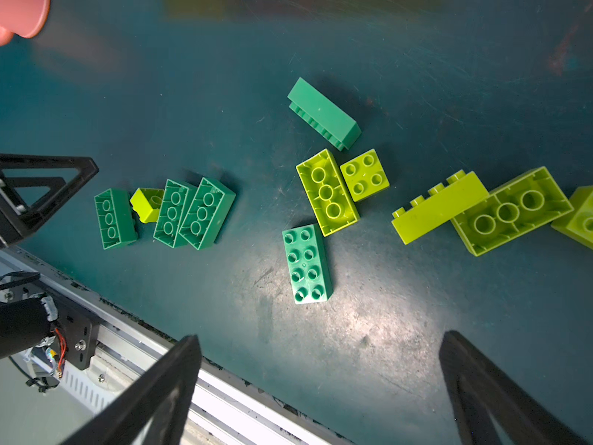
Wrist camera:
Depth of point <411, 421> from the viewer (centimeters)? 21.4 cm.
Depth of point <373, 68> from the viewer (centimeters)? 21.8 cm.
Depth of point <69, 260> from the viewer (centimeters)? 37.4 cm.
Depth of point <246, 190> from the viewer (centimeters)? 26.9 cm.
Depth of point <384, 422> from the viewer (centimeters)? 22.2 cm.
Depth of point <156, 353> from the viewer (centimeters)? 31.7 cm.
